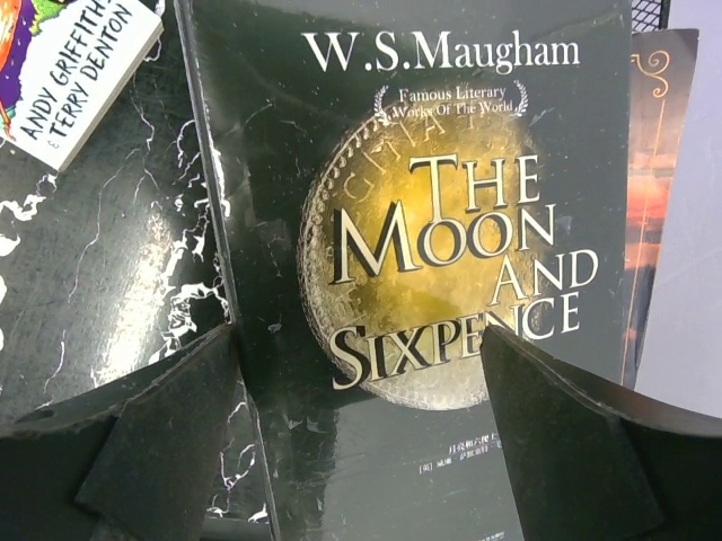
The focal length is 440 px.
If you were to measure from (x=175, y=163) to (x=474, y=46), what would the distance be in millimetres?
284

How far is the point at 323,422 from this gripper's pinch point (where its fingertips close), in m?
0.032

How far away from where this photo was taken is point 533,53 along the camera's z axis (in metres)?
0.144

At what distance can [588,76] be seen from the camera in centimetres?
15.2

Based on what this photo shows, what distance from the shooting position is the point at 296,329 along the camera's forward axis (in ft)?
0.448

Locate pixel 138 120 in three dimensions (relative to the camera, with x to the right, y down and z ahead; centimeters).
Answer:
(-17.5, -11.9, 33.6)

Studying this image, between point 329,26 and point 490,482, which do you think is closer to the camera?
point 329,26

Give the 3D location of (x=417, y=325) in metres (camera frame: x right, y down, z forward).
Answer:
(0.018, 0.017, 0.149)

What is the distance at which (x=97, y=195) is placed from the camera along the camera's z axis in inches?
13.22

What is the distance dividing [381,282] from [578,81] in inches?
3.83

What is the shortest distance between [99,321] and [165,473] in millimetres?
313

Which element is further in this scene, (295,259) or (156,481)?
(295,259)

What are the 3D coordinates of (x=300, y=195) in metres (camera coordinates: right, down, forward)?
(-0.019, -0.023, 0.129)

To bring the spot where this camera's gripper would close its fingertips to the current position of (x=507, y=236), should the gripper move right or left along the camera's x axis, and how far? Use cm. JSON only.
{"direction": "right", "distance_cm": 5.1}

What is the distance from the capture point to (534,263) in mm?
159

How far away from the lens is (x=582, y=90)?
0.152m

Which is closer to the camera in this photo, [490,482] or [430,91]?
[430,91]

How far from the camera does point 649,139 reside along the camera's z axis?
0.175m

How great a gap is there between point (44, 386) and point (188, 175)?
204 millimetres

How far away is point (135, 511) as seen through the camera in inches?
3.18

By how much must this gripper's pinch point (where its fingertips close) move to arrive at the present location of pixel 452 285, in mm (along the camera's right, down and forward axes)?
(31, -16, 1)

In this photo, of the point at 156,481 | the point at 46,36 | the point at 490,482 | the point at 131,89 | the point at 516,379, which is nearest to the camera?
the point at 156,481

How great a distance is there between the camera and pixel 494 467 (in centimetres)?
17.1

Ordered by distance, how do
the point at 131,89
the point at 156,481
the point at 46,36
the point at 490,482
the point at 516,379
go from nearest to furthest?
the point at 156,481 → the point at 516,379 → the point at 490,482 → the point at 46,36 → the point at 131,89

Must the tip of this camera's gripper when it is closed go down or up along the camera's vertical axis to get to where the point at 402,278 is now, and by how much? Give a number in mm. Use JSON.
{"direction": "up", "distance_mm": 18}

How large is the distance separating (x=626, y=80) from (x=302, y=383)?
156 millimetres

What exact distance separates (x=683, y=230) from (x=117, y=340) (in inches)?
18.38
